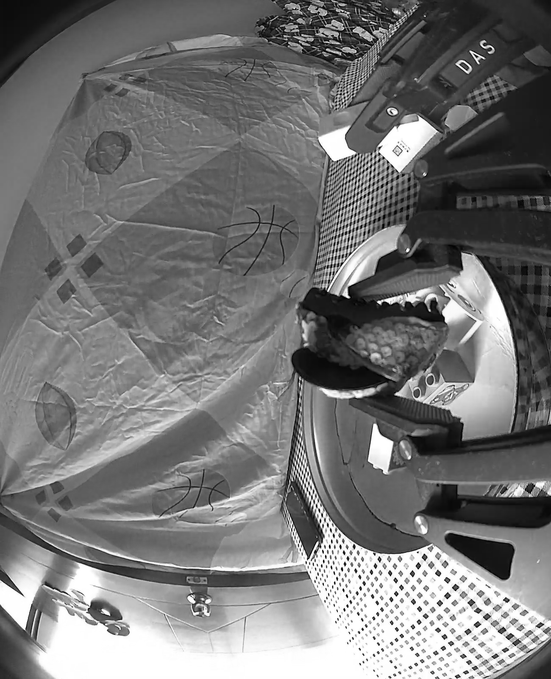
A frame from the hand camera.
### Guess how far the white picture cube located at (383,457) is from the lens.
approx. 19.9 cm

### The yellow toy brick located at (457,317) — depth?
approx. 14.7 cm

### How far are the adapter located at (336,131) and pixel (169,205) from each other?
approx. 39.6 cm

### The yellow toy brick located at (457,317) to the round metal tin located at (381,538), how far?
approx. 18.6 cm

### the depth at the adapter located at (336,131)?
approx. 10.9 cm

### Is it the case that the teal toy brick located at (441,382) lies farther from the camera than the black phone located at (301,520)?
nope

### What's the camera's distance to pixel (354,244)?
approx. 36.8 cm

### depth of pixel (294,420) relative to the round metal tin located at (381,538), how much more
approx. 33.9 cm

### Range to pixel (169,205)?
approx. 38.6 cm

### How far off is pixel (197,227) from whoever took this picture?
approx. 40.6 cm

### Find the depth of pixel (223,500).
approx. 43.6 cm

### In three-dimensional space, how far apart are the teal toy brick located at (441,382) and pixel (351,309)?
approx. 8.9 cm

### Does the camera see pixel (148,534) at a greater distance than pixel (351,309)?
yep

